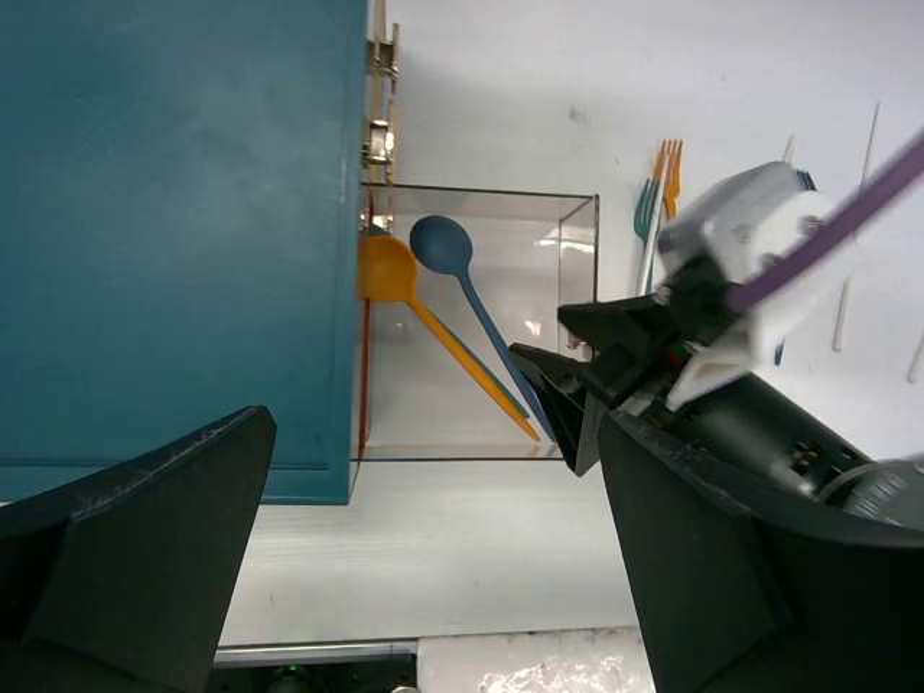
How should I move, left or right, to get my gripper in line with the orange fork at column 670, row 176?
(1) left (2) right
2
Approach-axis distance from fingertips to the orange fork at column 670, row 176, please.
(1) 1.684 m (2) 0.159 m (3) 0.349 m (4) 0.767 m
3
